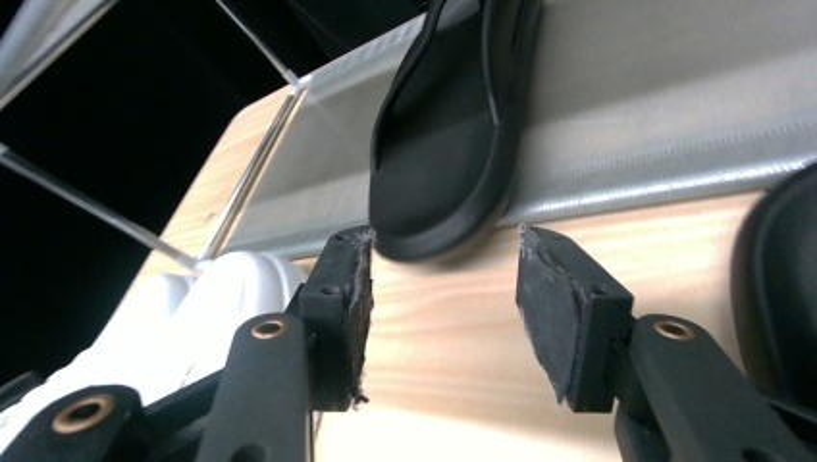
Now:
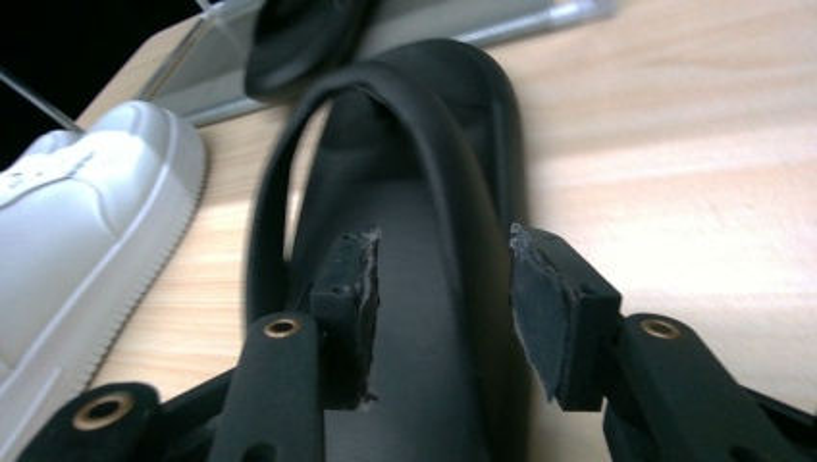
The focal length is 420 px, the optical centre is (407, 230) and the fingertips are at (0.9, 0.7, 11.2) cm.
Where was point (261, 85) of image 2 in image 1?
[405, 250]
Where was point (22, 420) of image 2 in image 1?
out of view
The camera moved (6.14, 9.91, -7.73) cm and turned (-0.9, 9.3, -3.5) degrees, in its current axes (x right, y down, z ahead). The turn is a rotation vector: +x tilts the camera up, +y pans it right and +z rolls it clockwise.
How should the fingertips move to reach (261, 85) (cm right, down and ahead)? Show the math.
Match in image 1: (405, 250)
Lens distortion: small
Without the rotation = (405, 250) rotated by (0.9, -9.3, 3.5) degrees = (335, 241)
Disparity in y = 241 - 85 = 156 px
Pixels from centre = 241 - 230 = 11 px
Depth = (focal length * move down - pixels from centre * move ahead) / disparity = (420 * 9.91 - 11 * (-7.73)) / 156 = (4162.2 - (-85.03)) / 156 = 4247.23 / 156 = 27.2 cm
Right of the camera: about -9.6 cm
Down from the camera: about -9.5 cm
From the fingertips = (right, down, depth) - fingertips = (-9.6, -9.5, 27.2) - (0.9, 0.7, 11.2) = (-10.5, -10.2, 16.0) cm
If I closed now, would that point be between the fingertips? no
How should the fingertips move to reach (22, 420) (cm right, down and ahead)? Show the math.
Match in image 1: out of view, so can't triangulate
Estimated depth: about 20.6 cm
Right of the camera = (x - centre x) * depth / focal length = (22 - 407) * 20.6 / 420 = -18.9 cm
Down from the camera = (y - centre y) * depth / focal length = (420 - 230) * 20.6 / 420 = 9.3 cm
From the fingertips = (right, down, depth) - fingertips = (-18.9, 9.3, 20.6) - (0.9, 0.7, 11.2) = (-19.8, 8.6, 9.4) cm
If I closed now, would that point be between the fingertips? no
